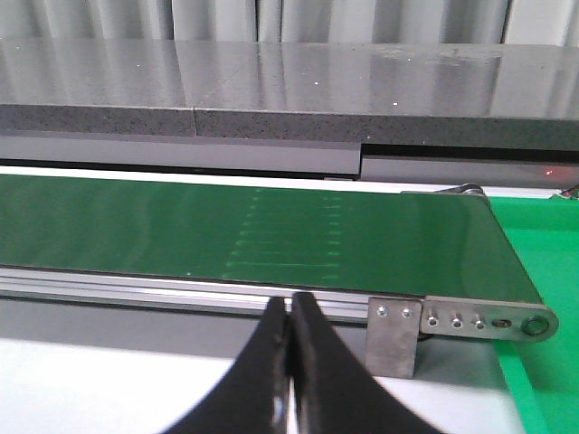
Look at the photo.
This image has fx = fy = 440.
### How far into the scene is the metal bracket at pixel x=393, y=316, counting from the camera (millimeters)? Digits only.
296

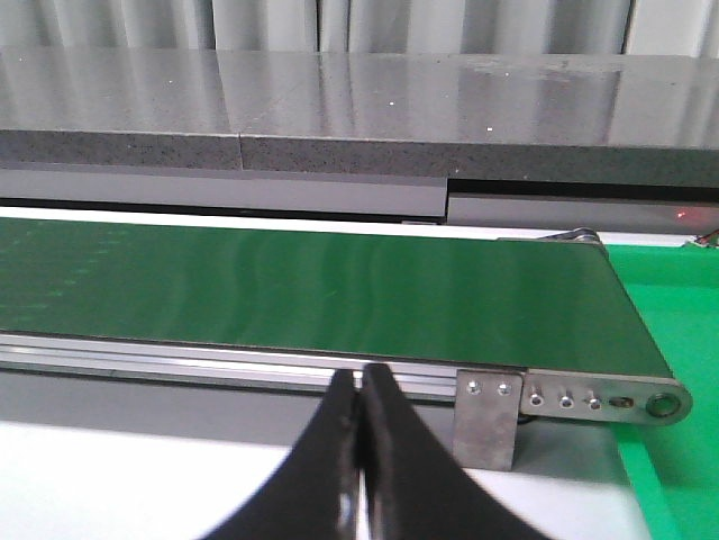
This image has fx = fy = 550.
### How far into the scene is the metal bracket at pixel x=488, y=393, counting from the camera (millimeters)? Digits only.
295

